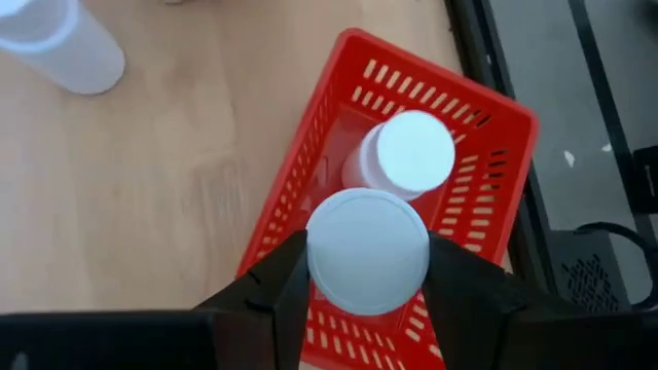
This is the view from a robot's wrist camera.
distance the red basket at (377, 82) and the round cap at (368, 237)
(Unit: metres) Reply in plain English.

A string stretched from the red basket at (377, 82) to the round cap at (368, 237) would measure 0.117 metres.

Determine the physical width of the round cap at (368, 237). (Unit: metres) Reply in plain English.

Width-wise, the round cap at (368, 237) comes in at 0.033 metres.

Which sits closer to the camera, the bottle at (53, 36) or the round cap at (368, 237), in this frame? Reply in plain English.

Comparing the bottle at (53, 36) and the round cap at (368, 237), the smaller distance from the camera belongs to the round cap.

